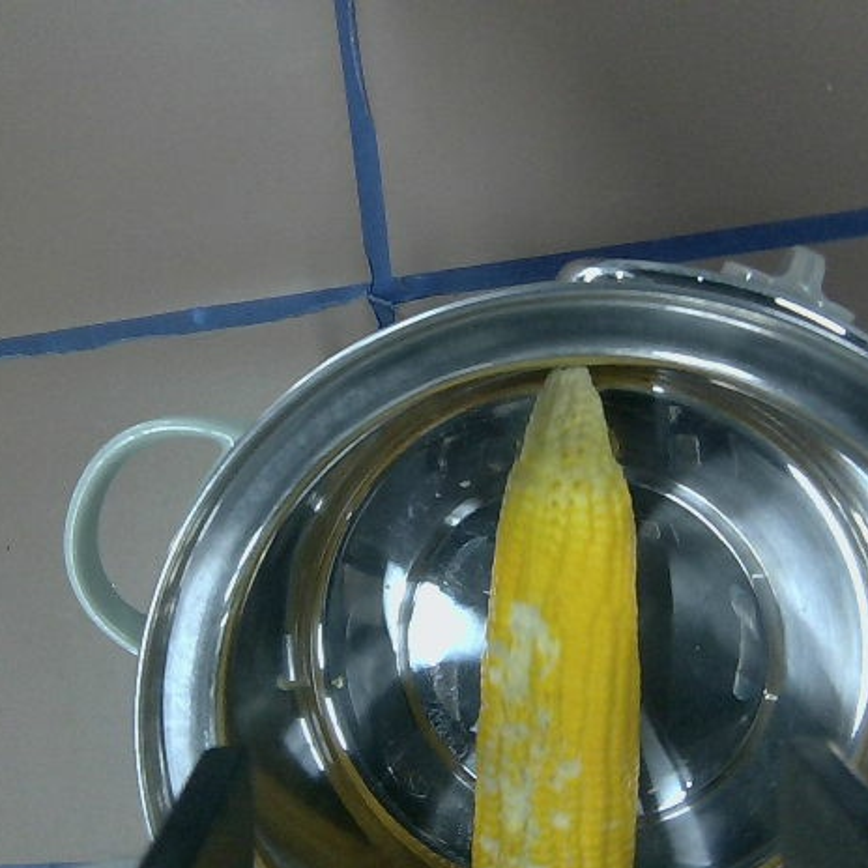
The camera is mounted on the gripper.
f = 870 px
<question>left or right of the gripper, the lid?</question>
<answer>Right.</answer>
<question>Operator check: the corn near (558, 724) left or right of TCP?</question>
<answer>Right.</answer>
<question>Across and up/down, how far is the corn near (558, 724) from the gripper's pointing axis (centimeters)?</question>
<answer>Right 2.0 cm; down 2.7 cm.</answer>
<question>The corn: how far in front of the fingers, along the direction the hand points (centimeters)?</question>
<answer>7.8 cm.</answer>
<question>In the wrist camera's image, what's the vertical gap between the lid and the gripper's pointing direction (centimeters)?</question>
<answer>Up 1.9 cm.</answer>
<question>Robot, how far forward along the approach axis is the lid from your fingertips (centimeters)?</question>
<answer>10.8 cm.</answer>
